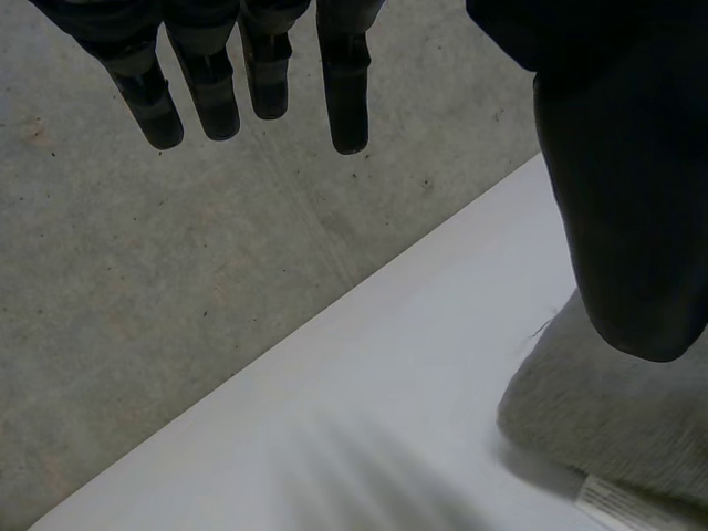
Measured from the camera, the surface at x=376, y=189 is 28.3 in away.
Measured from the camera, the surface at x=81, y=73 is 21.4 in away.
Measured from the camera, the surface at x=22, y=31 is 20.3 in away.
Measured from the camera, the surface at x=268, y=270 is 25.8 in away.
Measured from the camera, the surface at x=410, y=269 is 25.2 in away.
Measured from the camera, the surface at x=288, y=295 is 26.4 in away.
